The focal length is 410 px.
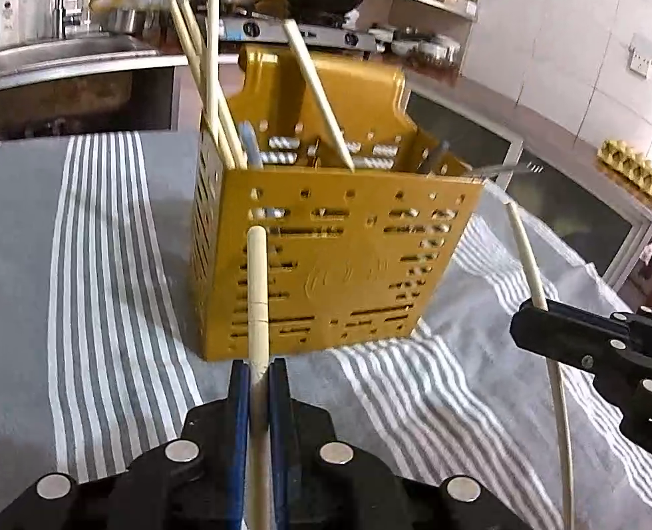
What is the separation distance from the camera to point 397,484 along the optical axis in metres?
0.072

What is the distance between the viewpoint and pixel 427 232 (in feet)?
0.758

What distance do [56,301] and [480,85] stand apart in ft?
6.336

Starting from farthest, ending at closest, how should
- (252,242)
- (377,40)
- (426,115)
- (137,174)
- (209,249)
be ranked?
1. (377,40)
2. (426,115)
3. (137,174)
4. (209,249)
5. (252,242)

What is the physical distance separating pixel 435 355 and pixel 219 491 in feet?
0.783

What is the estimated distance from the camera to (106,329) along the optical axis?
0.229 meters

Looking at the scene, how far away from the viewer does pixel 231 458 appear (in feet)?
0.258

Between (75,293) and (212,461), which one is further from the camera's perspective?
(75,293)

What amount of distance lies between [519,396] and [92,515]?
293 millimetres

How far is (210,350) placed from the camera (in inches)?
9.12

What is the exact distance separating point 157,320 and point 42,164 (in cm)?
25.7

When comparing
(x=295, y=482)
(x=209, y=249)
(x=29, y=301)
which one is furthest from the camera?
(x=29, y=301)

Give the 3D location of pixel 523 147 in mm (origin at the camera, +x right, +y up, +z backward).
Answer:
(669, 382, -1212)

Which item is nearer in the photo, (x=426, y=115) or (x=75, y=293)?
(x=75, y=293)

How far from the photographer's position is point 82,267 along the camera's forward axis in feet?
0.862

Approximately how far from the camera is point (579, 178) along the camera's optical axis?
3.595 feet

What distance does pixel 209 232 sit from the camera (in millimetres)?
201

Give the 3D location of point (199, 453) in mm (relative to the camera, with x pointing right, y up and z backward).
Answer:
(-25, -40, -77)

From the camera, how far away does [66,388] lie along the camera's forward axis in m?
0.188

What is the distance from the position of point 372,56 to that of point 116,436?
159.5 centimetres

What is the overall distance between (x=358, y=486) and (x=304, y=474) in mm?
12

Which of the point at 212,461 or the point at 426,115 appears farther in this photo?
the point at 426,115

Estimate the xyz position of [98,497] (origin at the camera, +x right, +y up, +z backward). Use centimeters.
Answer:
(-4.4, -4.7, -6.3)
